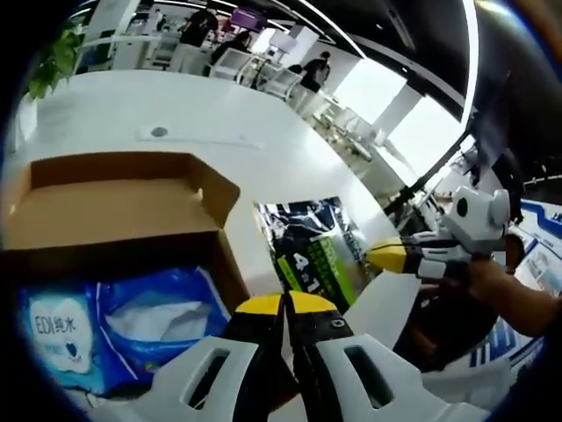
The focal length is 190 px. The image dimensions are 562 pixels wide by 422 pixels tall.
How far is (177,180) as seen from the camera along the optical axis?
0.226 m

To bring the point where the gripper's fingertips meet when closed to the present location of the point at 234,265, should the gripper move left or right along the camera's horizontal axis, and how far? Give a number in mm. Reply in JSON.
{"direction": "left", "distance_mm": 39}

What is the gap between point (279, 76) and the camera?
8.177 feet

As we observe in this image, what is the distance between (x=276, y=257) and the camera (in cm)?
14.7

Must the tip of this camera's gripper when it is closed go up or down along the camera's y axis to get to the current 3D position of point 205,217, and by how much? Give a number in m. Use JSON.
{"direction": "up", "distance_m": 0.044}

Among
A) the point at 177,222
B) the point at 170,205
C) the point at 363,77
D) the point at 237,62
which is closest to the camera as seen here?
the point at 177,222

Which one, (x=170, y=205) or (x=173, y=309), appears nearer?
(x=173, y=309)

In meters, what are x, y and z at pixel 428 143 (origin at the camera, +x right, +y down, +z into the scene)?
(3.388, -1.594, 3.287)

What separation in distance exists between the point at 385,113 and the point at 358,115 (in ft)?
4.368

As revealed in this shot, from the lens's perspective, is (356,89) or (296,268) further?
(356,89)

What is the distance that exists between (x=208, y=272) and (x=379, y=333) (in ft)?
1.084

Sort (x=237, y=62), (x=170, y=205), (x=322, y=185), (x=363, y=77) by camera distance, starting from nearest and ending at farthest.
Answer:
(x=170, y=205), (x=322, y=185), (x=237, y=62), (x=363, y=77)

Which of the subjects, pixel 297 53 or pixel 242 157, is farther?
pixel 297 53

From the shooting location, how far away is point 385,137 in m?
3.972

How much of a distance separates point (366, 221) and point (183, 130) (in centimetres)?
53.6

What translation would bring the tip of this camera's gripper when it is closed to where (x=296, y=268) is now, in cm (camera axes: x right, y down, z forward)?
(1.0, -0.2, 2.7)

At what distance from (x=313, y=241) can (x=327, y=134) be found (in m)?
4.142

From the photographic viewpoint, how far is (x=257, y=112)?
24.81 inches

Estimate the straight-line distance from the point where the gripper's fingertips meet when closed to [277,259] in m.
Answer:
0.026

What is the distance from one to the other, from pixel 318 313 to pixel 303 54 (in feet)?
22.008

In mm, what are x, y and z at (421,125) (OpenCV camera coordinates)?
(3313, -2094, 3336)

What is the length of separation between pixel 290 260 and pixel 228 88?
84.2cm

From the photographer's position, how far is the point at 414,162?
3.596 metres

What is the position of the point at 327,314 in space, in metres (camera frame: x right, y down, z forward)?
(0.018, 0.047, 0.074)

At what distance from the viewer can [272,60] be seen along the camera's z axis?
9.216 feet

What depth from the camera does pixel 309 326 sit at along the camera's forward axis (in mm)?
66

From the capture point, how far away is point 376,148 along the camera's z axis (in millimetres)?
2103
